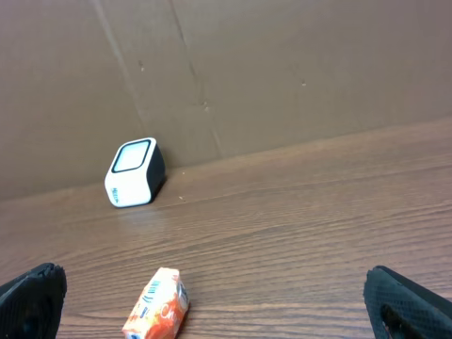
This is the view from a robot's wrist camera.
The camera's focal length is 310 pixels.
From this photo, how wide is the white barcode scanner at 136,174, in centimeters? No need to be exact. Digits only.
Answer: 12
Camera distance of the white barcode scanner at 136,174, in centimeters? No need to be exact. Digits only.
Answer: 56
